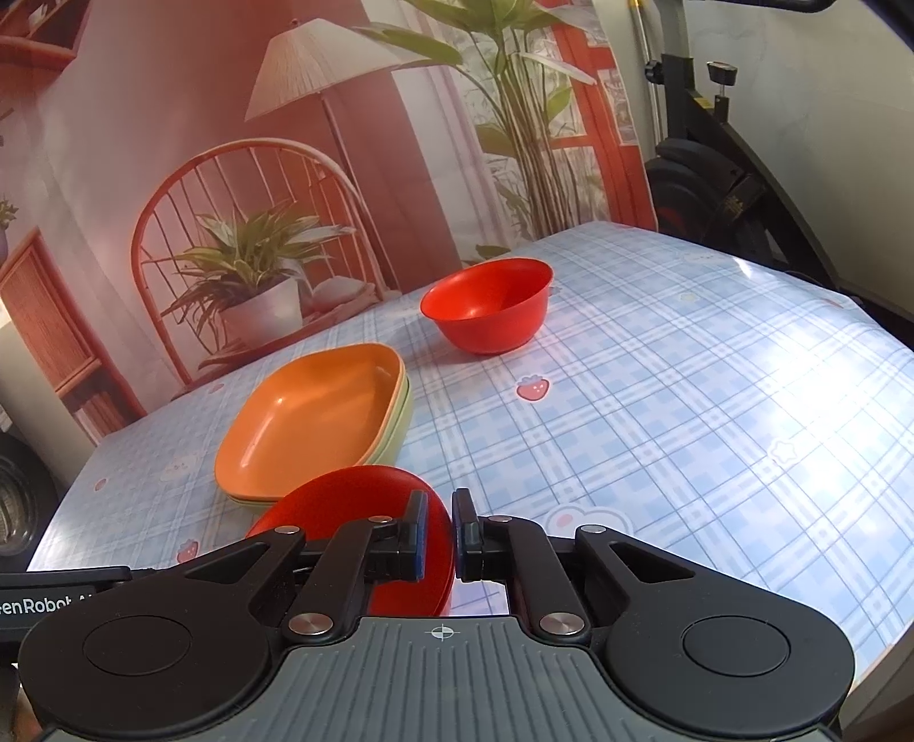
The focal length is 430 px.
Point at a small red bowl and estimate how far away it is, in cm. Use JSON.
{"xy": [480, 302], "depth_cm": 40.4}
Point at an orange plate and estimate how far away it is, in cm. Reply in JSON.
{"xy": [319, 415], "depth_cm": 34.0}
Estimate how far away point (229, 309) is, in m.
0.638
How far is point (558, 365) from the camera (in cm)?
31.7
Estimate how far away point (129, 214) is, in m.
0.508
